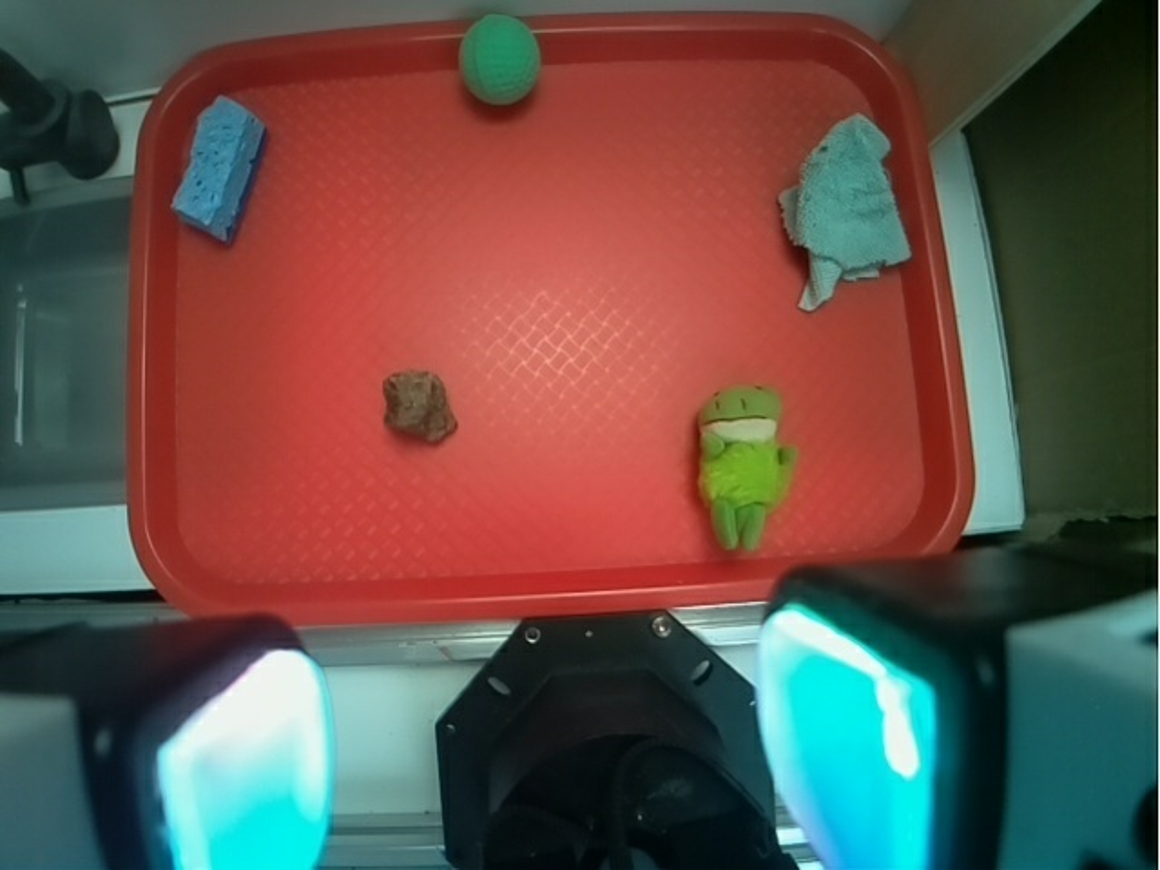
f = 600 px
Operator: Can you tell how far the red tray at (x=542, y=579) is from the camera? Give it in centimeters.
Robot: 28.6 centimeters
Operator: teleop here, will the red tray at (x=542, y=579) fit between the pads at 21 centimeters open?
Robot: No
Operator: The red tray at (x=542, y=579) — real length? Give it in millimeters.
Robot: 414 millimeters
